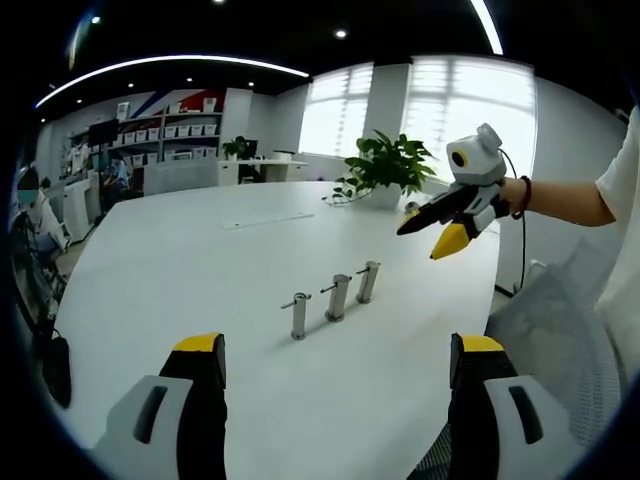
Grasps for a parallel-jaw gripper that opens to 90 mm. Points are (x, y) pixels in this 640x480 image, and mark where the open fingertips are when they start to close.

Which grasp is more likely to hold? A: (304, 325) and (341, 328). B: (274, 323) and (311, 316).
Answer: B

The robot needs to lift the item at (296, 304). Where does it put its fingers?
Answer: [[275, 316], [312, 320]]

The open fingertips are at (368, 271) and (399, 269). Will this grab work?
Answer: No

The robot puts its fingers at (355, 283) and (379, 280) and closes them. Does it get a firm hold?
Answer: Yes

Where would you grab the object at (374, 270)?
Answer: [[348, 282], [384, 280]]

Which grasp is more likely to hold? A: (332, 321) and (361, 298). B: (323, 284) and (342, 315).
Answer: B

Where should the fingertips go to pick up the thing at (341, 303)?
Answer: [[310, 300], [354, 295]]

